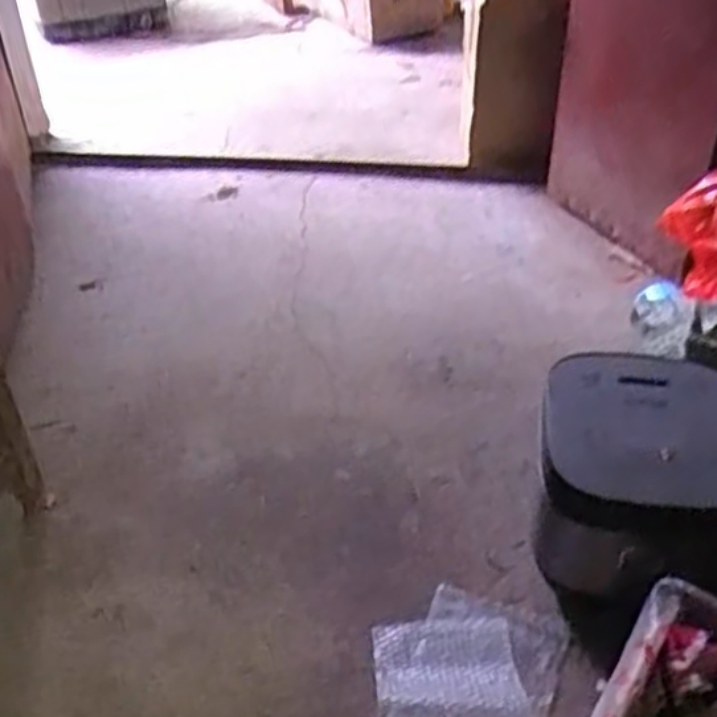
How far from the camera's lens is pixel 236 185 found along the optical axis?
87.57 inches

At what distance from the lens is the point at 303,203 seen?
2116 mm

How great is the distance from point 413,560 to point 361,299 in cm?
67.6

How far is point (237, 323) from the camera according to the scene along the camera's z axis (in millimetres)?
1811

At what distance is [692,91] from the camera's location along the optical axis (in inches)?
68.23

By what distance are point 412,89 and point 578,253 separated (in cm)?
102.2

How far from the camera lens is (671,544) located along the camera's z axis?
1126 mm

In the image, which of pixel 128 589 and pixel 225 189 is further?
pixel 225 189

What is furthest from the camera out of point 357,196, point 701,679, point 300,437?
point 357,196

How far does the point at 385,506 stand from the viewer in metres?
1.399

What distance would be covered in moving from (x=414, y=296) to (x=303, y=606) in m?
0.768

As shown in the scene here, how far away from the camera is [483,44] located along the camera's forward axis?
228.4 cm

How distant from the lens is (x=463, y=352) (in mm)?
1703

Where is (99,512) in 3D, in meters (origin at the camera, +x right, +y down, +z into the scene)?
(-0.390, 0.233, 1.382)

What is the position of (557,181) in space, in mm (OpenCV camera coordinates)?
(457, -403, 2133)

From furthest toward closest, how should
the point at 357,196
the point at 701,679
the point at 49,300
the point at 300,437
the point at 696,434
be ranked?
the point at 357,196, the point at 49,300, the point at 300,437, the point at 696,434, the point at 701,679

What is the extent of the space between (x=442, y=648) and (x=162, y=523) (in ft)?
1.539

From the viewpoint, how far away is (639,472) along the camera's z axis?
1.120 metres

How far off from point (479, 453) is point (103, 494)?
596 millimetres

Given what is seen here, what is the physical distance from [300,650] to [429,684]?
18.0cm

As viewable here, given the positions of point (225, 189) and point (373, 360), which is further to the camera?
point (225, 189)

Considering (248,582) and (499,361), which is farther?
(499,361)

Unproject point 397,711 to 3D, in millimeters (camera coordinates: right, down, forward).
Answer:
(47, 428, 1093)
